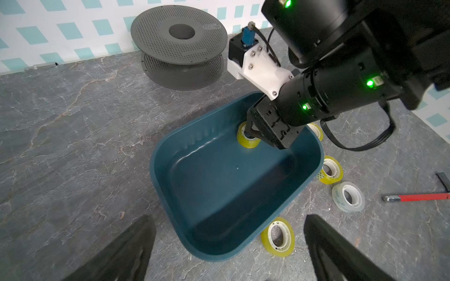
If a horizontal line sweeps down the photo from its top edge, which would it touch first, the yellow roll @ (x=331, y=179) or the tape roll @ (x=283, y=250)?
the yellow roll
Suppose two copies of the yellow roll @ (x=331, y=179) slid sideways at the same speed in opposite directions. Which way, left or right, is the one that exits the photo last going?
left
